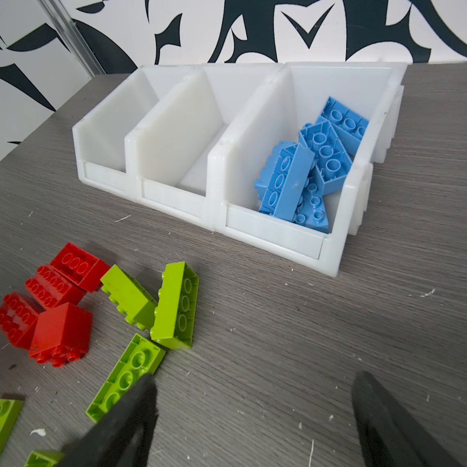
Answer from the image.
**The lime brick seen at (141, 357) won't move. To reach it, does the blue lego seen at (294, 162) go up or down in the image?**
Down

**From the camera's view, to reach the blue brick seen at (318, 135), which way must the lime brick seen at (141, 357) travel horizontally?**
Right

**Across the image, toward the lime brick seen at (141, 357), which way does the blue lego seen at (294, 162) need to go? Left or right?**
Left

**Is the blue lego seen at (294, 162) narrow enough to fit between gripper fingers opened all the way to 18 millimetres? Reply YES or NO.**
NO

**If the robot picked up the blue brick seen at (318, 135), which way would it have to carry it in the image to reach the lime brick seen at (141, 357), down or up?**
Down

